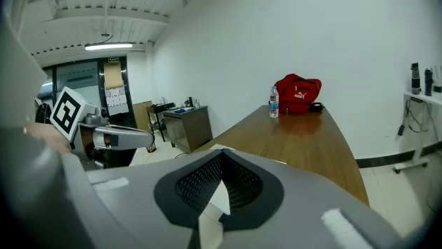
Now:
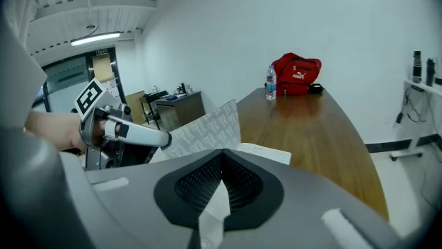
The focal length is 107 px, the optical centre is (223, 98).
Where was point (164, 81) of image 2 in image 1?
[172, 94]
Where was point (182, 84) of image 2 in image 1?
[189, 98]
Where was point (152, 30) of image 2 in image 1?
[163, 44]
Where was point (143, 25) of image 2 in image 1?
[155, 39]
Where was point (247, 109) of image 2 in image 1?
[251, 125]
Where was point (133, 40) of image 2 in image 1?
[144, 52]
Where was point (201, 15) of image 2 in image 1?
[211, 34]
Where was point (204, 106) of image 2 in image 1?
[210, 121]
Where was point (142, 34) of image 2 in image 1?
[153, 47]
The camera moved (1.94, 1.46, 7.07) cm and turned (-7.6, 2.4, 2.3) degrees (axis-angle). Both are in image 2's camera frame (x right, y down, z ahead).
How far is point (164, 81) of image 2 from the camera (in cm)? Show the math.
Match in image 1: (172, 94)
Lens distortion: too large to triangulate
Depth by eye ≈ 214.8 cm
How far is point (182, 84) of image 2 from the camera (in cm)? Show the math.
Match in image 1: (189, 98)
Lens distortion: small
Without the rotation = (189, 98) rotated by (7.6, -2.4, -2.3) degrees = (183, 85)
Disparity in x = 183 − 182 = 1 px, too small to triangulate
Depth by eye ≈ 174.9 cm
